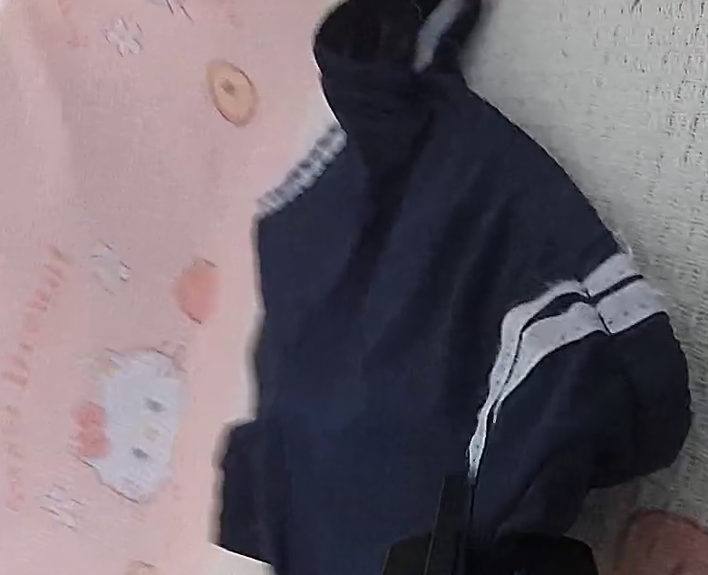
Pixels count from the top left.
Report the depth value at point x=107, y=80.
53.9 cm
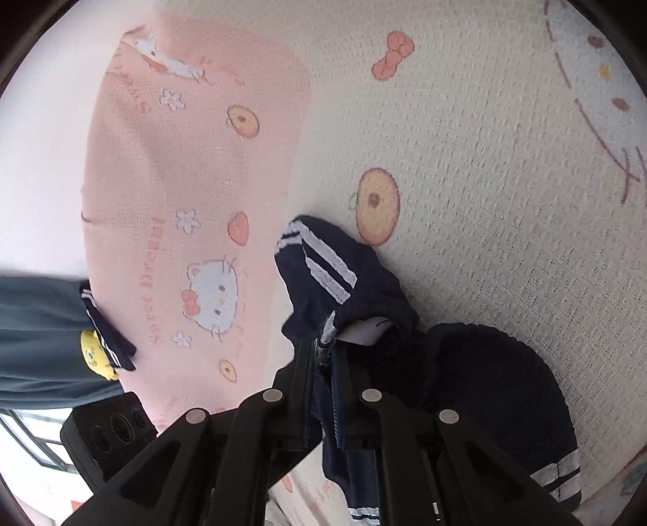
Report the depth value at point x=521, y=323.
10.7 cm
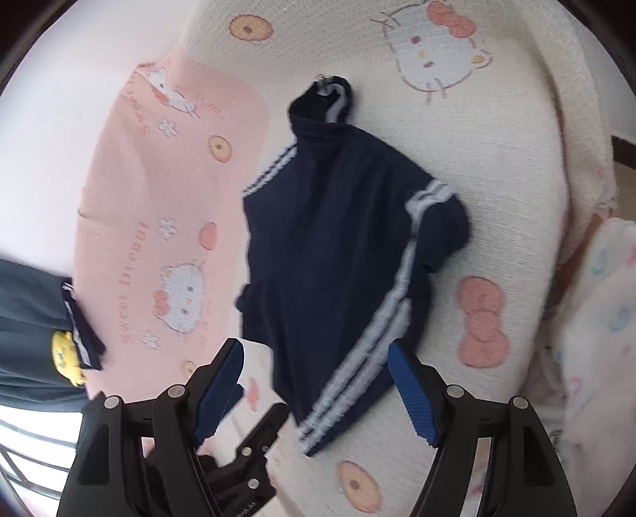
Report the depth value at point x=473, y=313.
14.2 cm
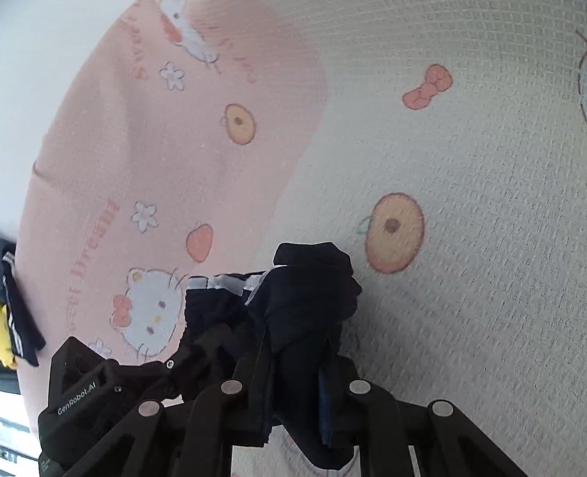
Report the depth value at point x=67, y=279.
41.0 cm
